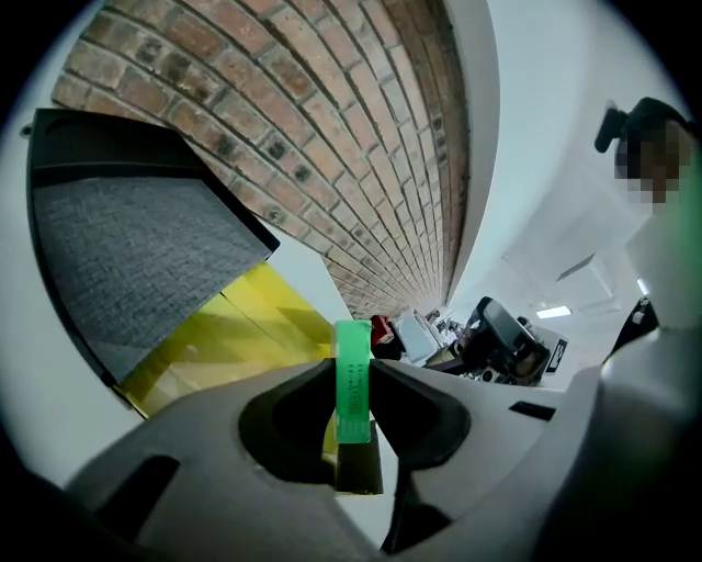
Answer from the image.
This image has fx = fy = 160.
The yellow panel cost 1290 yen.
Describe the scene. A fisheye view shows a gripper holding a small green block, with a brick wall curving overhead. To the left are a grey textured panel with a black border and a bright yellow surface. Various dark and light items are cluttered in the background, and a person with a blurred face is at the right.
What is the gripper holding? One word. Block
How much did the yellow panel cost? The yellow panel cost 1290 yen.
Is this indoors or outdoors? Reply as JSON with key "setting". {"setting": "indoors"}
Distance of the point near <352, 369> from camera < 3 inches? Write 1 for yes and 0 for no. 0
